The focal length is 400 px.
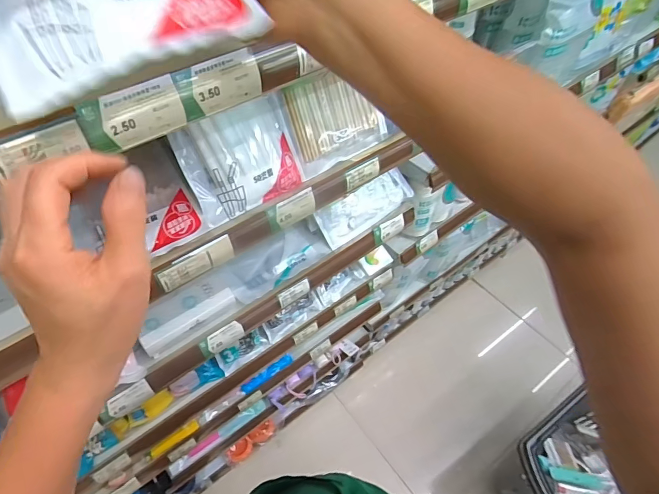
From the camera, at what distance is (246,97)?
0.327 m

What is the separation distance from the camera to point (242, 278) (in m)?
0.650

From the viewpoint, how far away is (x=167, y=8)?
8.19 inches

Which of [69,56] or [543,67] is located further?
[543,67]

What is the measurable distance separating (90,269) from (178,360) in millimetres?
407

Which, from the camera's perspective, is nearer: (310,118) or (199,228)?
(199,228)

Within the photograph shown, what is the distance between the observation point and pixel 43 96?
18.2 cm

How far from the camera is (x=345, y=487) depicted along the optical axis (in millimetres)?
452

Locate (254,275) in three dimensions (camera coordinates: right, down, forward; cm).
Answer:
(-12.8, 4.7, 66.2)

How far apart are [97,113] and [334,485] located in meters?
0.440

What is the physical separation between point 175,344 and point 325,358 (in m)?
0.637

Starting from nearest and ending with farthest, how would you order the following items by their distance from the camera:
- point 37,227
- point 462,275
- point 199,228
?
point 37,227 → point 199,228 → point 462,275

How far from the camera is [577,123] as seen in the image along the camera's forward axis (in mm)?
224

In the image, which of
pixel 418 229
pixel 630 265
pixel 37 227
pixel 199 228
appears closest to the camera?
pixel 37 227

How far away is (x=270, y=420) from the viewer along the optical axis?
1157 mm

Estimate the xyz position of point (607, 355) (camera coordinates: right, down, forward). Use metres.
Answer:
(0.148, 0.058, 0.233)

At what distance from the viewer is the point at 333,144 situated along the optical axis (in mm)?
512

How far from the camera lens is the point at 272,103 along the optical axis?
1.526 feet

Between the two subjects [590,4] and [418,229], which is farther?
[418,229]

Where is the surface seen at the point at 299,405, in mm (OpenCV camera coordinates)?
(-96, 488, 1227)

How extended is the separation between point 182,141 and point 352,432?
3.978 ft

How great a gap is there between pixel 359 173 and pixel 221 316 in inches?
11.21

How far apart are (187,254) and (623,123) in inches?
59.12
